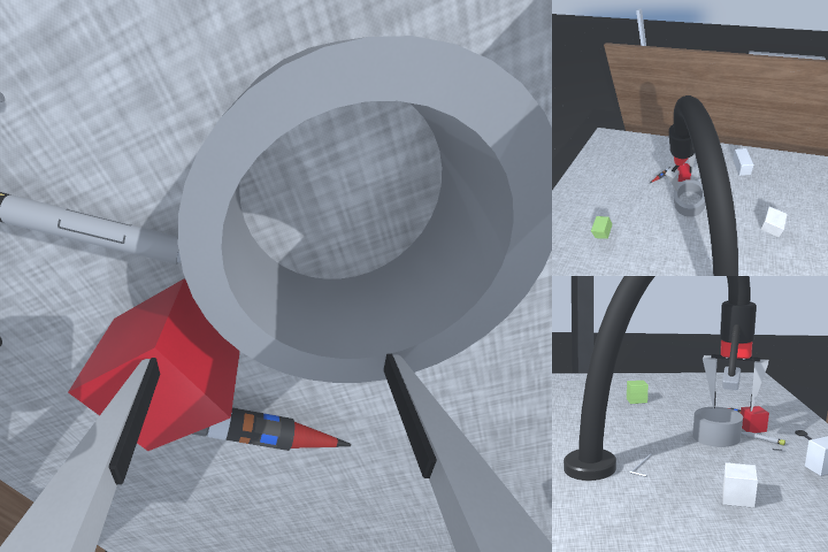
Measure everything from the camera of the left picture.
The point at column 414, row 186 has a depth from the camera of 135 millimeters.
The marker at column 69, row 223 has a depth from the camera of 134 millimeters.
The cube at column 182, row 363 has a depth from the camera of 131 millimeters.
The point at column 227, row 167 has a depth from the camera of 85 millimeters.
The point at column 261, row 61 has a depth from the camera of 115 millimeters.
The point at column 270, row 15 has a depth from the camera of 108 millimeters.
